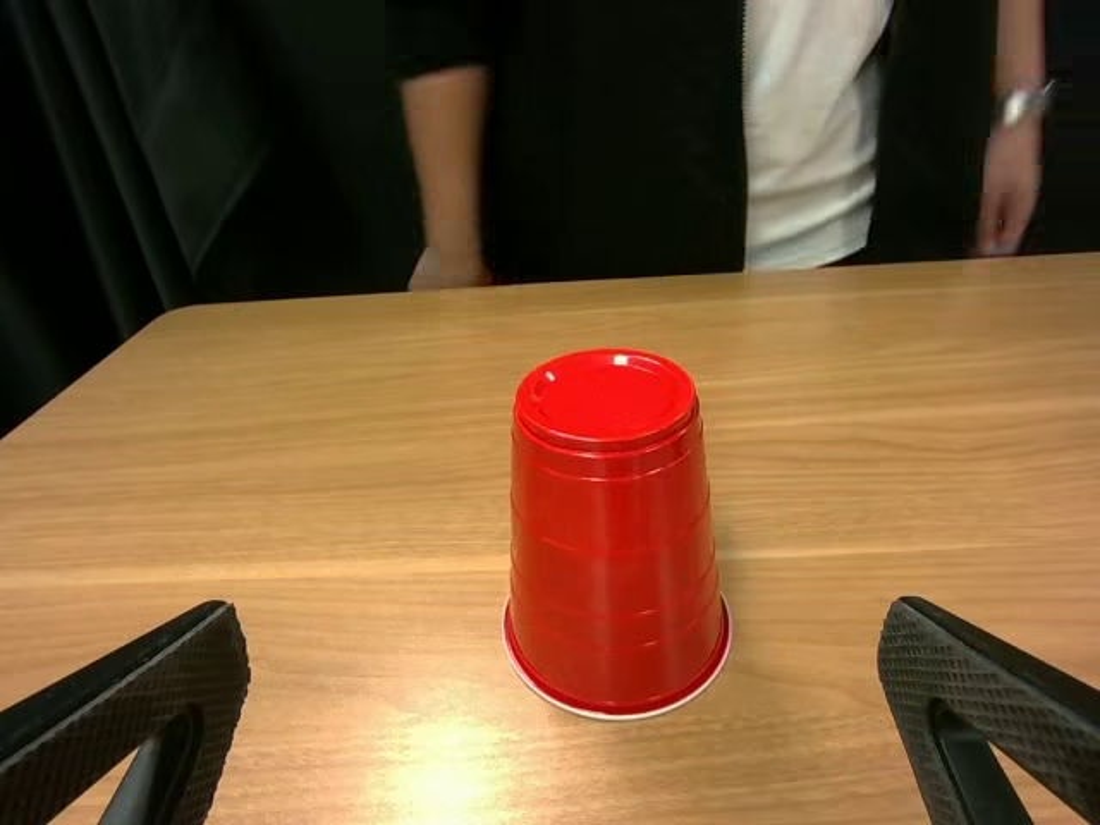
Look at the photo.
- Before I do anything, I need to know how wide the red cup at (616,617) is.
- About 71 millimeters
